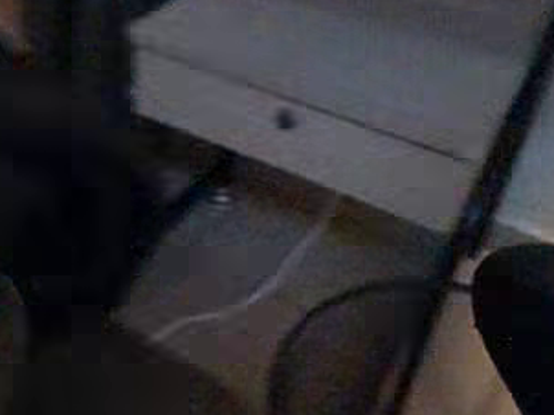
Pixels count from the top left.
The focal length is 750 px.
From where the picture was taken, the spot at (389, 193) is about 600 millimeters away.
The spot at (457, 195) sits 580 millimeters from the camera.
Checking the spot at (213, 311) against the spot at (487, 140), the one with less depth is the spot at (487, 140).
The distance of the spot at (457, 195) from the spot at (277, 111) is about 154 millimeters.
